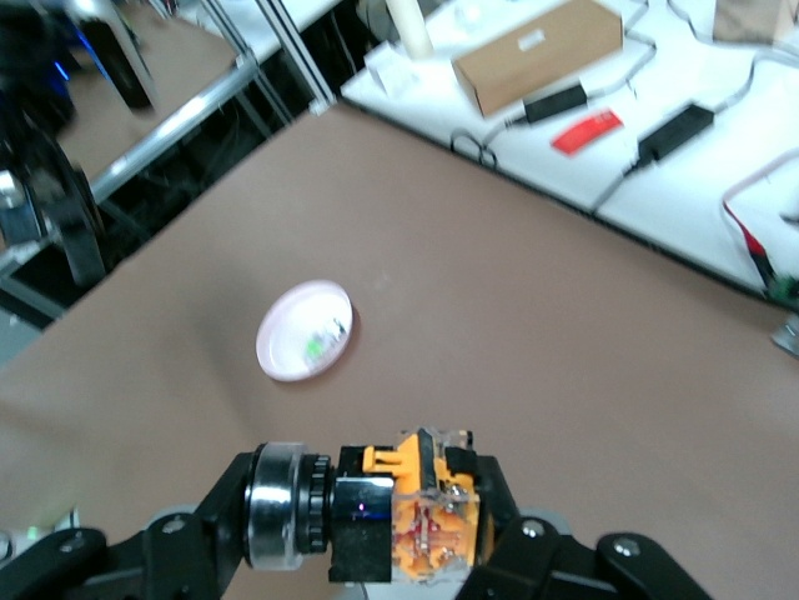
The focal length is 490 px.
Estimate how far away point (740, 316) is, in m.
0.562
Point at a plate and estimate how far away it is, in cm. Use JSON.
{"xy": [303, 331], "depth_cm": 82.7}
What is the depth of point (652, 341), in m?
0.587
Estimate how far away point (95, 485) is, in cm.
82.8
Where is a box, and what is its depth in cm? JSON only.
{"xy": [578, 31], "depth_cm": 90.7}
